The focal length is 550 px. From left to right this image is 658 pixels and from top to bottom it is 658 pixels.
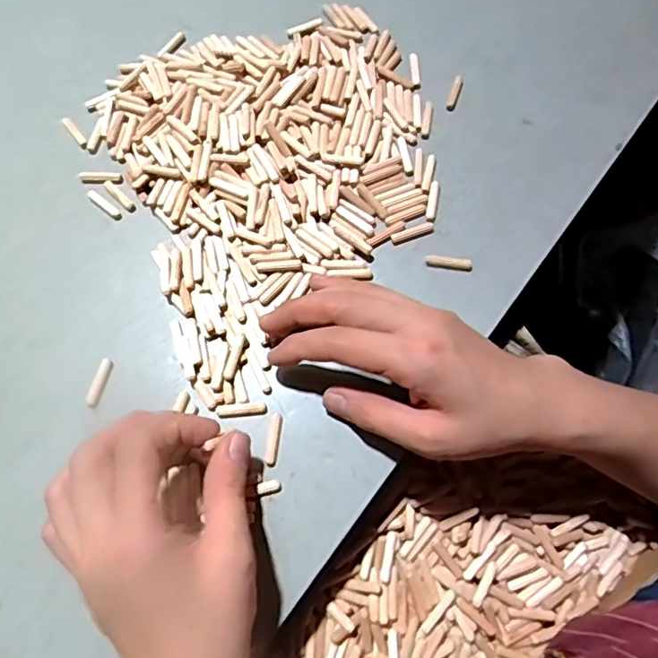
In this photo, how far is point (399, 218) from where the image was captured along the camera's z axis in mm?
375

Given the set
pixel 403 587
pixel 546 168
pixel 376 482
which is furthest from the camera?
pixel 546 168

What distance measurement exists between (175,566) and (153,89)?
32.7cm

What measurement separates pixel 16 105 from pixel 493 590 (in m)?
0.485

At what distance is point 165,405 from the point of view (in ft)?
1.110

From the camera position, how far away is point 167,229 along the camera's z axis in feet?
1.237

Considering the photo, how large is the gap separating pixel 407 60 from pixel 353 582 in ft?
1.229

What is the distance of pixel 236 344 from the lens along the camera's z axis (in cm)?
34.5

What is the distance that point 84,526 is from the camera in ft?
0.871

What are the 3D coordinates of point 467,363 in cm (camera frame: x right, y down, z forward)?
(7.1, 1.7, 28.7)

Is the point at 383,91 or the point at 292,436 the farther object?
the point at 383,91

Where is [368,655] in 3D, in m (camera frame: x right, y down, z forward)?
(0.024, 0.198, 0.348)

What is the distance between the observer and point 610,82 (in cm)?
40.9

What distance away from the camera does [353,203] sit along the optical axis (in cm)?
37.5

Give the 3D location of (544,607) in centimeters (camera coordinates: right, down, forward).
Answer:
(13.9, 17.9, 37.0)

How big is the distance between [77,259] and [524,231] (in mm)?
307

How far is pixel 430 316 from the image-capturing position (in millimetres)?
300

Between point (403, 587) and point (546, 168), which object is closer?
point (403, 587)

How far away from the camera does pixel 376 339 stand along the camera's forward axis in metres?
0.287

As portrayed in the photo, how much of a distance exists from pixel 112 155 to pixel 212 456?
241 mm

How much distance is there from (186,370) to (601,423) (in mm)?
239

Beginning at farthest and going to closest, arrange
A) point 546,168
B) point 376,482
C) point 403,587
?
point 546,168
point 403,587
point 376,482
